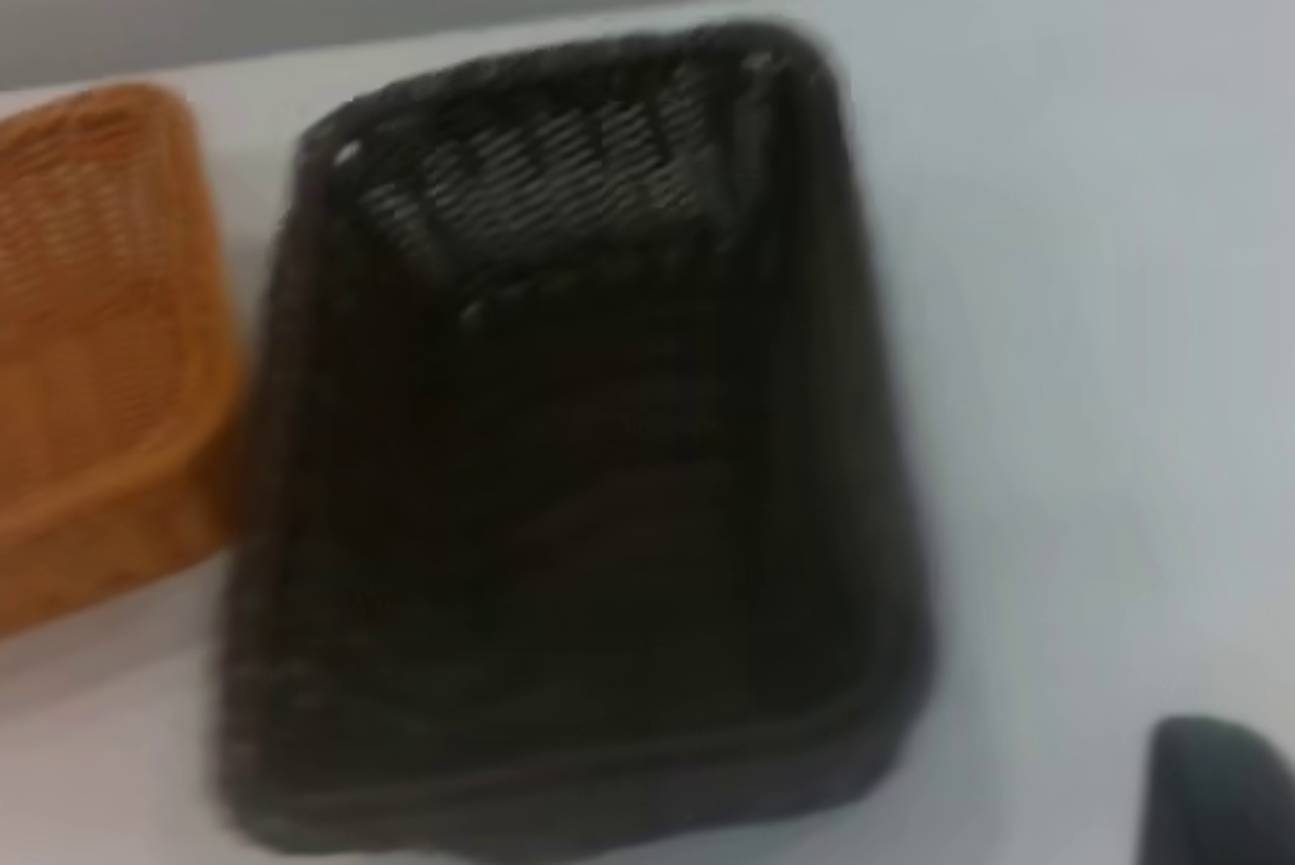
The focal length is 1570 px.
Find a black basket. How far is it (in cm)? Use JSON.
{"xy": [564, 442], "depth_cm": 56.5}
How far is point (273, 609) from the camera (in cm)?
44.1
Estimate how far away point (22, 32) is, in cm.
78.9
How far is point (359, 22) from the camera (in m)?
0.786
